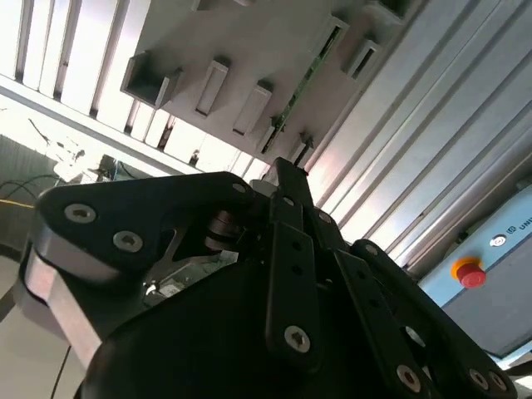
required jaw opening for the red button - 3.0 centimetres
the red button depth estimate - 37.8 centimetres
